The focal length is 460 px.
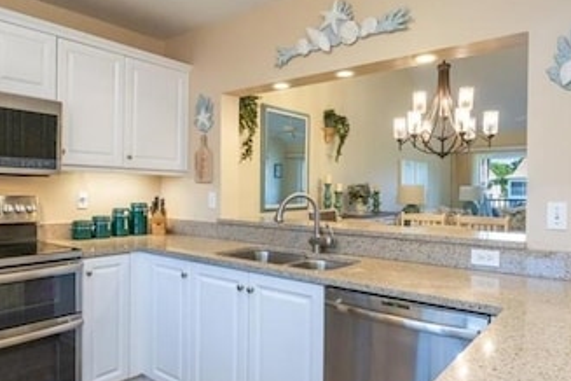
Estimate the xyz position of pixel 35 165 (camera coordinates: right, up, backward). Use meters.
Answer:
(-1.35, 0.14, -2.37)

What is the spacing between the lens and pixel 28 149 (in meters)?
2.34

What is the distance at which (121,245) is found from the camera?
2709 mm

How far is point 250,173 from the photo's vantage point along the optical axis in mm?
3532

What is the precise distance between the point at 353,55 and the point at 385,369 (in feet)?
5.27

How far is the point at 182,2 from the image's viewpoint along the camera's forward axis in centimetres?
287

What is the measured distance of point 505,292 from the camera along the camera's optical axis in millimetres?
1717

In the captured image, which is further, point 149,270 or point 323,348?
point 149,270

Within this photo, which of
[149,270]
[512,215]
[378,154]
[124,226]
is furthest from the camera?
[378,154]

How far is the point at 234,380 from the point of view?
7.44 feet

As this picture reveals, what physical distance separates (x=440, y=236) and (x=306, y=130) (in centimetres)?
247

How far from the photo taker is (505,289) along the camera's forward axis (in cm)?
177

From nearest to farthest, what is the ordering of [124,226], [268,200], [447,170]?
[124,226] < [268,200] < [447,170]

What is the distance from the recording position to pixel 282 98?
4160 mm

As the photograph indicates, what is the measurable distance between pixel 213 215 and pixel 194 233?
214 mm

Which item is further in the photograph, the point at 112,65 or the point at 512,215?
the point at 512,215

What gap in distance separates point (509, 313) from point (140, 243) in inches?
81.6

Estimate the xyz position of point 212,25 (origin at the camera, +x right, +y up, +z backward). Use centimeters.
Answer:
(-54, 117, -324)

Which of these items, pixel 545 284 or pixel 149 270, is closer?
pixel 545 284

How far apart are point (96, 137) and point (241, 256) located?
3.81ft

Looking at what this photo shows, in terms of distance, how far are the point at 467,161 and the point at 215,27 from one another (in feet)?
24.9

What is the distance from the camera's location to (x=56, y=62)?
8.31ft

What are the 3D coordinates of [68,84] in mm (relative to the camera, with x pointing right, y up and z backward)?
(-1282, 619, -2602)
